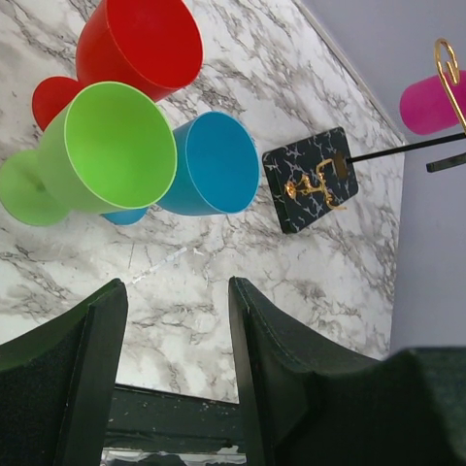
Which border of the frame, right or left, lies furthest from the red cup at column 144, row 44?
right
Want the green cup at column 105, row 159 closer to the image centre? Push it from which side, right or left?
left
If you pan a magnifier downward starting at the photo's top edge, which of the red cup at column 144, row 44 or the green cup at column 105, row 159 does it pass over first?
the red cup
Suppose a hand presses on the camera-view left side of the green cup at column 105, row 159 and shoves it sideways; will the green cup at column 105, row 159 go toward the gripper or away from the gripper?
toward the gripper
